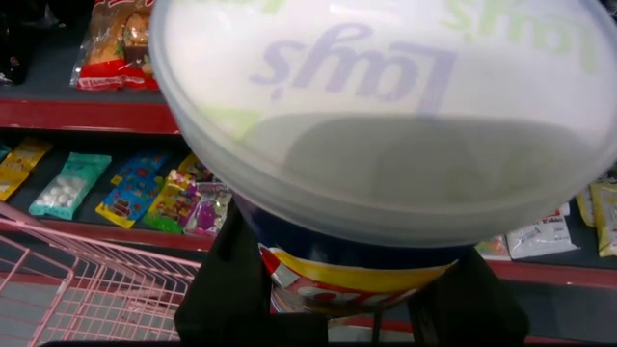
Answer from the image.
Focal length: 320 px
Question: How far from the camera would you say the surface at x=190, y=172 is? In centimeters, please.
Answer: 83.6 centimeters.

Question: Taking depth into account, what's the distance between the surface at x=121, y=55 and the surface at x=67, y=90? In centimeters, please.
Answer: 10.9 centimeters.

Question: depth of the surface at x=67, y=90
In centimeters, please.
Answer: 45.6 centimeters.

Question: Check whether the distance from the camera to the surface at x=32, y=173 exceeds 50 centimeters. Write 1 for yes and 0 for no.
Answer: 1

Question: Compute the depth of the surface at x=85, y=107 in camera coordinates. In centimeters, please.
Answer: 43.8 centimeters.

